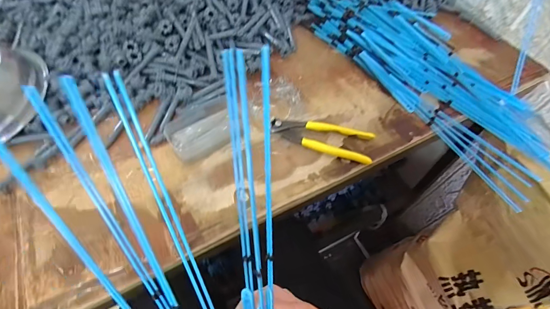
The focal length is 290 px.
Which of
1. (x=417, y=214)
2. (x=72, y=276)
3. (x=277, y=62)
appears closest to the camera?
(x=72, y=276)

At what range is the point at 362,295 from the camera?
3.668 feet

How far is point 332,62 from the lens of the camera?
573 millimetres

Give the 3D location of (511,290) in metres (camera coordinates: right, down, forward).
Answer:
(0.448, 0.257, 0.558)

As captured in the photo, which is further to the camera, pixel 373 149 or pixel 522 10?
pixel 522 10

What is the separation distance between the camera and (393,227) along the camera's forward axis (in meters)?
1.25

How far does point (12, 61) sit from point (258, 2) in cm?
45.4

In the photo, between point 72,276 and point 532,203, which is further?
point 532,203

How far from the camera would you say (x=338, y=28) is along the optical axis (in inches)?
23.21

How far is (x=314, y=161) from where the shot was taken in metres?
0.45

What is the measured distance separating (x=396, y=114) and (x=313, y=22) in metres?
0.27

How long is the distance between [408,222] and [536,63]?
0.76 meters

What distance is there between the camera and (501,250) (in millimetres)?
576

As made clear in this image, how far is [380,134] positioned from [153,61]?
415 mm

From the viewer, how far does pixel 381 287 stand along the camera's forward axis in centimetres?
92.6

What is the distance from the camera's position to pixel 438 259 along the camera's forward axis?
0.67 meters

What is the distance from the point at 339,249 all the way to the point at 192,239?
922mm

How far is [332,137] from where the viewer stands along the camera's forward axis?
48.1 centimetres

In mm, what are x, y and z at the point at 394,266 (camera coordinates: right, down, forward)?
(331, 312, 818)

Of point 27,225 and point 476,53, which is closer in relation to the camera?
point 27,225

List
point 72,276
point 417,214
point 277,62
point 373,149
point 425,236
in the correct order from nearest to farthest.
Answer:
1. point 72,276
2. point 373,149
3. point 277,62
4. point 425,236
5. point 417,214

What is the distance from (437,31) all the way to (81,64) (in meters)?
0.69

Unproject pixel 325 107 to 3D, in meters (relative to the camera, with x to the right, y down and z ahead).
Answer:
(0.088, -0.082, 0.515)
